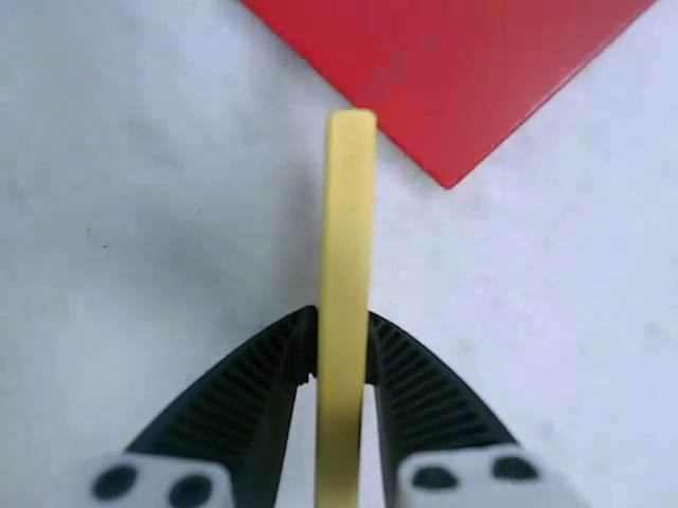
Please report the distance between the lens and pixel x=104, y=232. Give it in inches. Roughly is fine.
5 in
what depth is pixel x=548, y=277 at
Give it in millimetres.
127 mm
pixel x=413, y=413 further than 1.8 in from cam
yes
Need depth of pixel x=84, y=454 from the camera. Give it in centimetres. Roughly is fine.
17 cm
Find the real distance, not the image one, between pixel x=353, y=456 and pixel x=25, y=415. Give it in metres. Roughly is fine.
0.13 m
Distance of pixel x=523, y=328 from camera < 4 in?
no
